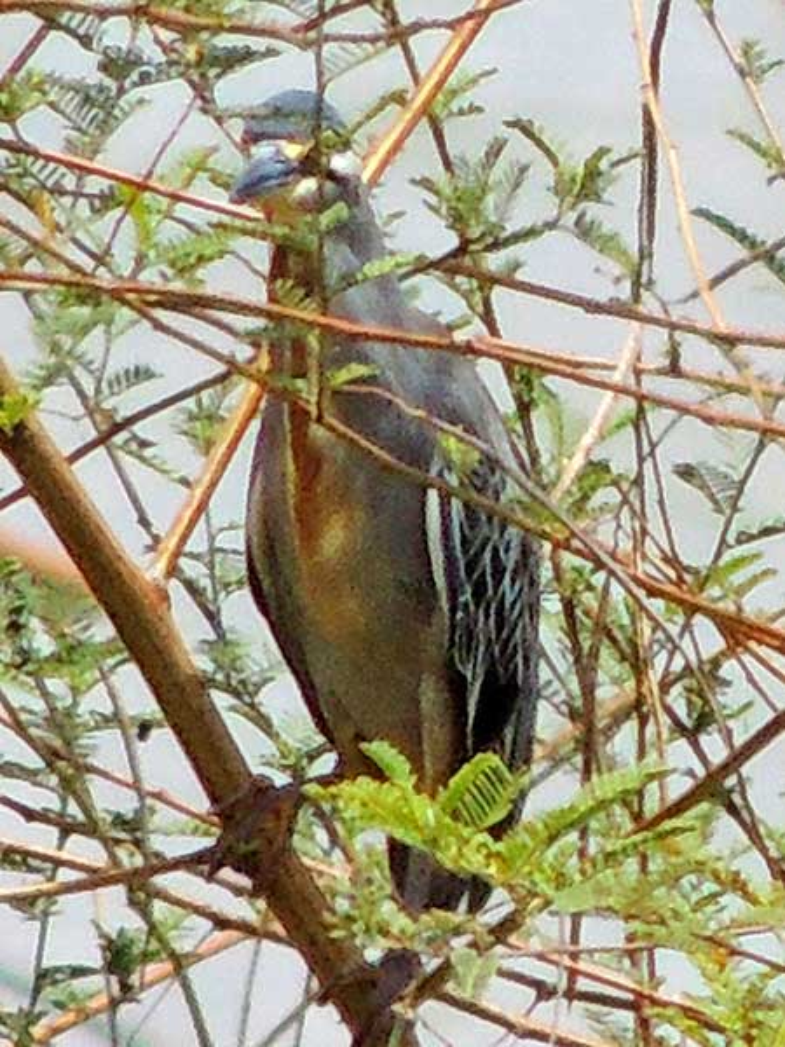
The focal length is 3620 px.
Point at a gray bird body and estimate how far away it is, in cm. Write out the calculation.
Location: (395, 552)
Endpoints: (342, 185), (452, 903)
Apparent size = sqrt((452 - 342)^2 + (903 - 185)^2) = 726 px
True size: about 32.0 cm
Depth = focal length * true size / apparent size = 3620 * 32.0 / 726 = 159.6 cm
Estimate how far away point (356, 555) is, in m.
1.589
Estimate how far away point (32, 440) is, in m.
1.154
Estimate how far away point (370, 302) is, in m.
1.587
